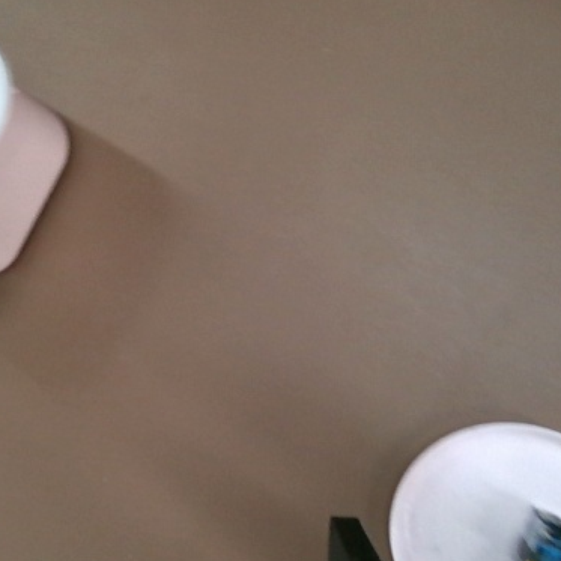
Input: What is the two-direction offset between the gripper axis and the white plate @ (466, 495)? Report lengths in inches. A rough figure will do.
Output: The sideways and vertical offset from the gripper's axis to the white plate @ (466, 495) is 9 inches right and 5 inches down.
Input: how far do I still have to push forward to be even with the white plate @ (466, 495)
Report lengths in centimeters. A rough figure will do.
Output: Approximately 29 centimeters.
